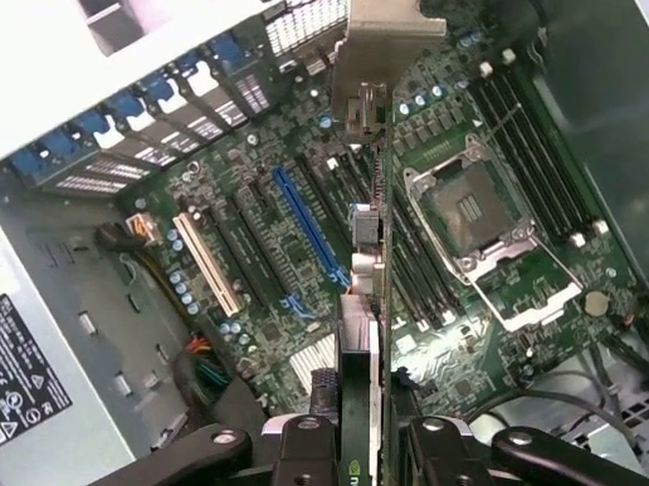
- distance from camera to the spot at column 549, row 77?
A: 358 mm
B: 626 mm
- A
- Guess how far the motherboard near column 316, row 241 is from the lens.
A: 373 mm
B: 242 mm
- A
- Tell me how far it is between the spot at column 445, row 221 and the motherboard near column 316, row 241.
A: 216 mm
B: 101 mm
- B
